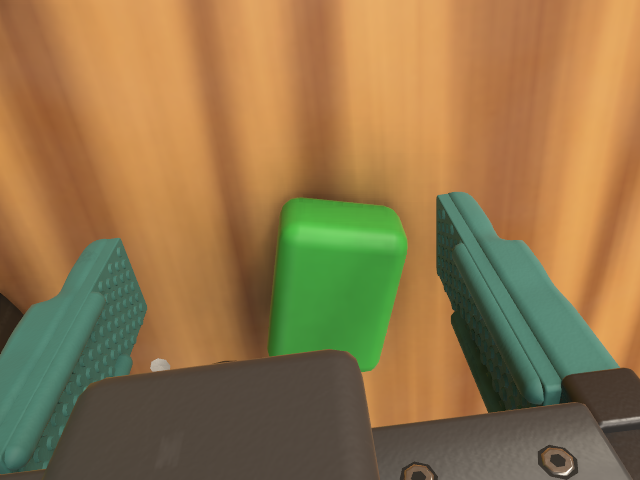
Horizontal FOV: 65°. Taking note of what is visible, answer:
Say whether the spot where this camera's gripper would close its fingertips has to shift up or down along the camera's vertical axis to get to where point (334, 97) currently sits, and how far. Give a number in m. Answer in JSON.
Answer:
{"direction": "up", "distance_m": 0.060}

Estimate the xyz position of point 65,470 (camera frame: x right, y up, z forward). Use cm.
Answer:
(-2.3, -2.1, 4.6)

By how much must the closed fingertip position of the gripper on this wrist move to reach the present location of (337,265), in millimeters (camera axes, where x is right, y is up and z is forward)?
(18, -6, 38)

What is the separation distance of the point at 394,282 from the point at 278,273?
0.047 m

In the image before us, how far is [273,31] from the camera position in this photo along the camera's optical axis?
7.21 inches

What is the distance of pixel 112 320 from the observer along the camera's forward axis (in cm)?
13.8

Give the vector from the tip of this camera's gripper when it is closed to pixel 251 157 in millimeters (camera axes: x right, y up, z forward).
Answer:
(-17, 38, 50)

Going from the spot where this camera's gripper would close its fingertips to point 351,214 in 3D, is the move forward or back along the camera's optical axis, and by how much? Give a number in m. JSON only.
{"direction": "forward", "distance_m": 0.046}

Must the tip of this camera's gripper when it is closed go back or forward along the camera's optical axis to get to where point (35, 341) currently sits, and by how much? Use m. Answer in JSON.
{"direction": "back", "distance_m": 0.045}

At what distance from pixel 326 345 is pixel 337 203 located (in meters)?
0.061

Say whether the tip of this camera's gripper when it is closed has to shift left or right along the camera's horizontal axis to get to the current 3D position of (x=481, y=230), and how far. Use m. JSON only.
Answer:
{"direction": "right", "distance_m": 0.053}

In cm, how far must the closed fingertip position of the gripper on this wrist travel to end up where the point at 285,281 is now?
4.4

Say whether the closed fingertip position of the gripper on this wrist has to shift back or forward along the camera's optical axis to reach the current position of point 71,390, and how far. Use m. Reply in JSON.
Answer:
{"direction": "back", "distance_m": 0.046}

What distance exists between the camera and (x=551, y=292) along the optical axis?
0.348ft

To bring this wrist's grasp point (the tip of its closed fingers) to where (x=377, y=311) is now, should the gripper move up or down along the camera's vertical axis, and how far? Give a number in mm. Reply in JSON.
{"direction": "down", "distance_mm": 25}

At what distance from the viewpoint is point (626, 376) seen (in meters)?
0.084

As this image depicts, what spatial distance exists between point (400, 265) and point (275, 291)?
0.170ft

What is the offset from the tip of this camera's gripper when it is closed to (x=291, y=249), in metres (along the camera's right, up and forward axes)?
(0.000, 0.001, 0.034)

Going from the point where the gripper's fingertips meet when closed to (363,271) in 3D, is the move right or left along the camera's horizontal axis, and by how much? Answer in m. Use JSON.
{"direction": "right", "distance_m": 0.028}

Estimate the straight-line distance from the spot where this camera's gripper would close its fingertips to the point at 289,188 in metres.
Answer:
0.063
